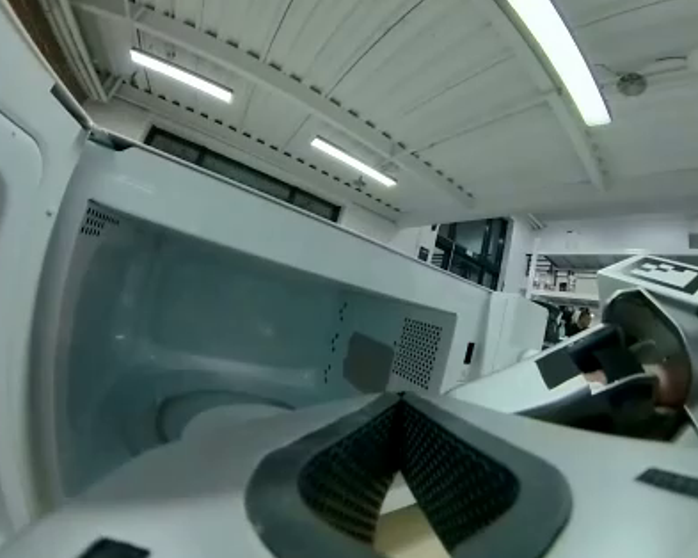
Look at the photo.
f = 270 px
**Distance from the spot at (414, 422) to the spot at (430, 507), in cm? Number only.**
3.5

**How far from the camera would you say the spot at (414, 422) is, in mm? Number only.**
91

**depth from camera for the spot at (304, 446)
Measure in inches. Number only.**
2.8

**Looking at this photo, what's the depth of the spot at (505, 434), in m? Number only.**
0.065

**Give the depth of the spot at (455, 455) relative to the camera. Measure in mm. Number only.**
69

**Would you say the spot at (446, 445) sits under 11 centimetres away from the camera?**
Yes

